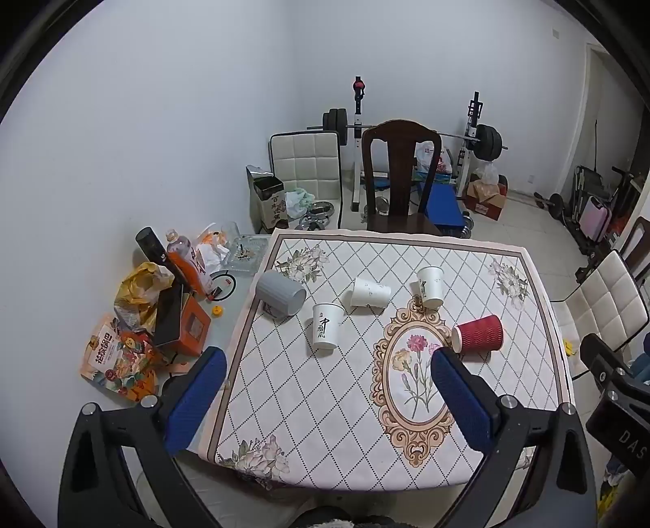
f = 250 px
Operator: What margin of depth does the spot at pixel x=435, y=182 have over the spot at pixel x=359, y=366 (metres)?
Robot: I'd say 1.340 meters.
Operator: please estimate depth for the floral tablecloth at pixel x=366, y=406
(in metres)
Robot: 0.459 meters or so.
Operator: What's the range from the camera to the spot at pixel x=318, y=317 (metres)?
Robot: It's about 0.540 meters away.
Operator: Please identify which of the spot at pixel x=261, y=347 and the spot at pixel x=269, y=177 is nearest the camera.
Robot: It's the spot at pixel x=261, y=347.
Operator: Estimate the camera's range to the spot at pixel x=282, y=278. (in metres)
Robot: I'd estimate 0.599 meters.
Operator: Distance between the floral tablecloth at pixel x=366, y=406 and the spot at pixel x=359, y=366 please
(in metres)
Robot: Around 0.092 meters.
Operator: Guess how far the spot at pixel x=248, y=305 is from the lens. (in metres)
Robot: The camera is 0.644 meters from the spot at pixel x=248, y=305.
Operator: I'd like to know the distance between the spot at pixel x=248, y=305 and the spot at pixel x=269, y=177. (in metres)
Robot: Around 0.771 meters.
